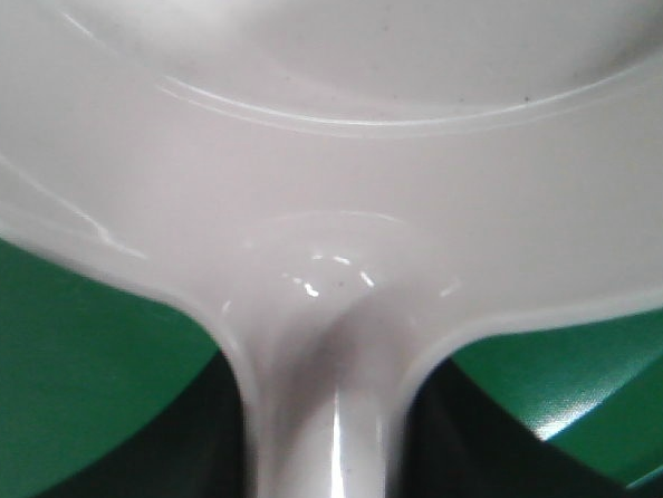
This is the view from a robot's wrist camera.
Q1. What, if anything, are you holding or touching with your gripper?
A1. Apparently the narrow stem of a glossy white object

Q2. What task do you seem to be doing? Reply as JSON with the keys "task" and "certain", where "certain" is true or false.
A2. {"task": "holding or handling a glossy white object by its narrow stem", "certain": false}

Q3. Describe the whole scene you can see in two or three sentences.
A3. A glossy, pale white object fills most of the view, with a broad, curved upper part that narrows to a stem at the bottom. Blurry dark shapes sit on either side of the stem, and behind them is a green background with a bright glare at the lower right.

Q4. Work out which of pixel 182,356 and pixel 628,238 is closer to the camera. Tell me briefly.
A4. Comparing how far pixel 182,356 and pixel 628,238 are from the camera, the nearer is pixel 628,238.

